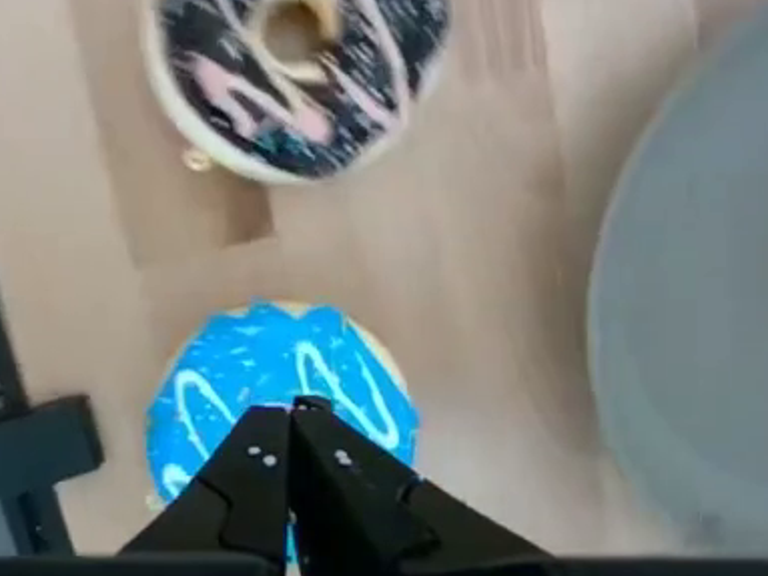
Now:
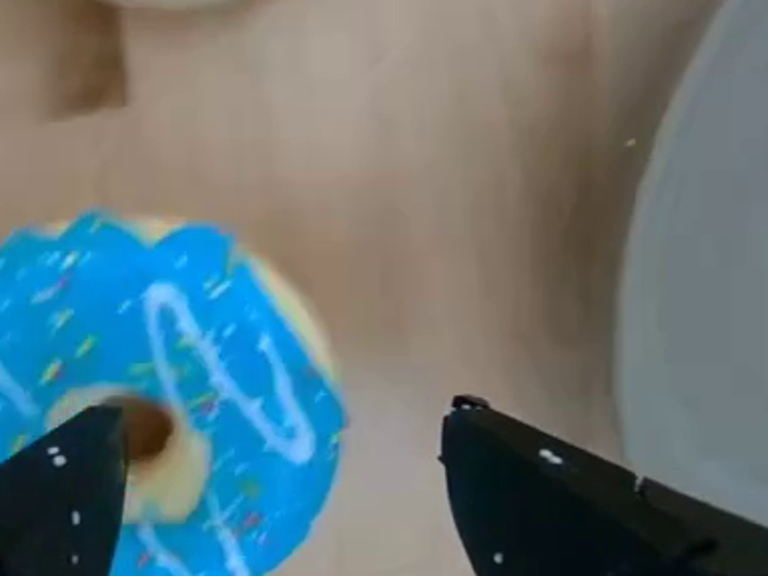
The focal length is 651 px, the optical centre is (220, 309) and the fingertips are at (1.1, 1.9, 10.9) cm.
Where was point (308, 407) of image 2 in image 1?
[394, 412]
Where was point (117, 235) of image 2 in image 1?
[279, 314]
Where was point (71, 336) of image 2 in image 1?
[254, 373]
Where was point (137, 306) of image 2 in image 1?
[291, 354]
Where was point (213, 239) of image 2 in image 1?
[331, 314]
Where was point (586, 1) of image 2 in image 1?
[557, 156]
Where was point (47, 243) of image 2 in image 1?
[238, 320]
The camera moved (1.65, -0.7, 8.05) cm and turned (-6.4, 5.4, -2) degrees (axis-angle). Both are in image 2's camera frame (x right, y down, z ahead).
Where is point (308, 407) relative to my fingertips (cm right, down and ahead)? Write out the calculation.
Match in image 1: (394, 412)
Lens distortion: small
Without the rotation = (394, 412) rotated by (6.4, -5.4, 2) degrees = (326, 342)
Parallax in y = 342 − 407 = -65 px
Pixels from centre = 342 − 309 = 33 px
Depth = (focal length × move down − pixels from centre × move ahead) ÷ parallax = (651 × (-0.7) − 33 × 8.05) ÷ (-65) = (-455.7 − 265.65) ÷ (-65) = -721.35 ÷ (-65) = 11.1 cm
Right of the camera = (x − centre x) × depth ÷ focal length = (308 − 220) × 11.1 ÷ 651 = 1.5 cm
Down from the camera = (y − centre y) × depth ÷ focal length = (407 − 309) × 11.1 ÷ 651 = 1.7 cm
From the fingertips = (right, down, depth) − fingertips = (1.5, 1.7, 11.1) − (1.1, 1.9, 10.9) = (0.4, -0.2, 0.2) cm
Would closing now pinch that exact spot? yes
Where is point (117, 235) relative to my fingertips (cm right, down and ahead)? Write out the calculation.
Match in image 1: (279, 314)
Lens distortion: small
Without the rotation = (279, 314) rotated by (6.4, -5.4, 2) degrees = (219, 242)
Parallax in x = 219 − 117 = 102 px
Pixels from centre = 219 − 220 = -1 px
Depth = (focal length × move right − pixels from centre × move ahead) ÷ parallax = (651 × 1.65 − (-1) × 8.05) ÷ 102 = (1074.15 − (-8.05)) ÷ 102 = 1082.2 ÷ 102 = 10.6 cm
Right of the camera = (x − centre x) × depth ÷ focal length = (117 − 220) × 10.6 ÷ 651 = -1.7 cm
Down from the camera = (y − centre y) × depth ÷ focal length = (235 − 309) × 10.6 ÷ 651 = -1.2 cm
From the fingertips = (right, down, depth) − fingertips = (-1.7, -1.2, 10.6) − (1.1, 1.9, 10.9) = (-2.8, -3.1, -0.3) cm
Would closing now pinch that exact spot? no
